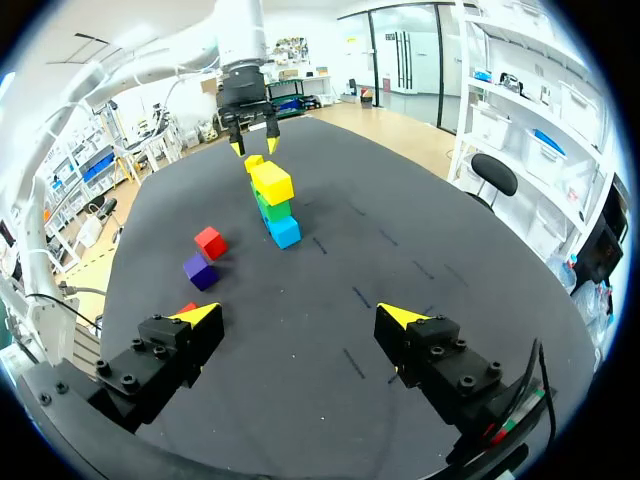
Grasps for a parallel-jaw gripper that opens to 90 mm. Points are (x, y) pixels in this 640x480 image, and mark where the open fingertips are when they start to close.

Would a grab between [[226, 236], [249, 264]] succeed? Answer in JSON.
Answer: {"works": false, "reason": "slips"}

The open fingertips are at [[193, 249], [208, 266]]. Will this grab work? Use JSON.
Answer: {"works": false, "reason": "blocked"}

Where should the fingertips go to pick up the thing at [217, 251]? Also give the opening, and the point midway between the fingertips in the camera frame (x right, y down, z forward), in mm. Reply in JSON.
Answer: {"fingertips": [[196, 251], [231, 244]], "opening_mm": 58, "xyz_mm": [-132, 22, 280]}

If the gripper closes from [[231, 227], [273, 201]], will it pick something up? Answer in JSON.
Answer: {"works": false, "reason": "finger_hits_object"}

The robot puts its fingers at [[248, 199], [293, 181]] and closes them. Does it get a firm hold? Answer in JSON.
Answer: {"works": true}

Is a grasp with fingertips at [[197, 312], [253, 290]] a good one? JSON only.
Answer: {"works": false, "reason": "misses"}

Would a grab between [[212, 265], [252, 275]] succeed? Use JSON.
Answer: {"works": false, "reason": "finger_hits_object"}

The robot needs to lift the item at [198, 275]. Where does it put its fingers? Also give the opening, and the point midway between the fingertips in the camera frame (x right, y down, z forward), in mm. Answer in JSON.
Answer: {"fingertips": [[189, 284], [218, 266]], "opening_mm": 48, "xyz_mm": [-132, 55, 247]}

